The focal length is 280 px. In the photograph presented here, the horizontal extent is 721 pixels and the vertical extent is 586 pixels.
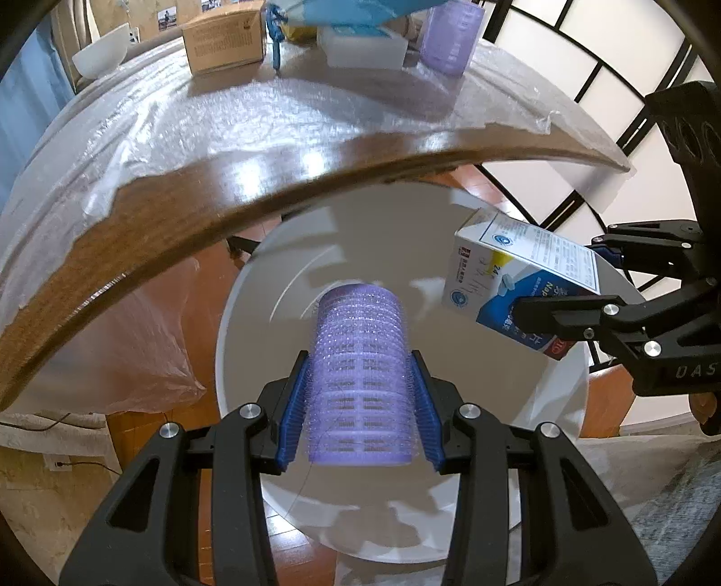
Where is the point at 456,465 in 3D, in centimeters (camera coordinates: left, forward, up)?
(-2.6, 6.0, -4.5)

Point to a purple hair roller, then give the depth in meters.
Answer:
[360,373], 0.087 meters

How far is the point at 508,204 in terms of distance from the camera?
3.609 ft

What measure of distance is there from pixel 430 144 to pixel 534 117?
5.02 inches

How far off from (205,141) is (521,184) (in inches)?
50.21

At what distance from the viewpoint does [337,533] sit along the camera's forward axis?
0.109 metres

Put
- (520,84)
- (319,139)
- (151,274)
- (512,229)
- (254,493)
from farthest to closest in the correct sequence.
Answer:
(520,84)
(512,229)
(319,139)
(151,274)
(254,493)

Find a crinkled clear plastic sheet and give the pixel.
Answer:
[225,121]

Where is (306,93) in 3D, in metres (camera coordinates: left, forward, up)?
(0.026, 0.112, 0.102)

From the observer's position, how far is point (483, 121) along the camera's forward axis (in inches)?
4.86

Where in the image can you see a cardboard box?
(225, 40)

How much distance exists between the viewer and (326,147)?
96 millimetres

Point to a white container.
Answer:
(364, 49)

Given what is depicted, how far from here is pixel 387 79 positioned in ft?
0.425

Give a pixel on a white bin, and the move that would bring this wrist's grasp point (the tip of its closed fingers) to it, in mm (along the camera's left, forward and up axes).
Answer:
[252,324], offset (59, 18, 18)

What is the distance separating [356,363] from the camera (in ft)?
0.294

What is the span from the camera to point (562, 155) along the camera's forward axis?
0.134 m

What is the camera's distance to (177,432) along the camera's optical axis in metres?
0.060

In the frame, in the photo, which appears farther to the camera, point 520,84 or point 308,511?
point 520,84

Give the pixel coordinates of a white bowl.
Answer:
(101,52)

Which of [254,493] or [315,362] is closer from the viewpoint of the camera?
[254,493]

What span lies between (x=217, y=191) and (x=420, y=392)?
99 millimetres

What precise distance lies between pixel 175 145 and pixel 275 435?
4.77 inches
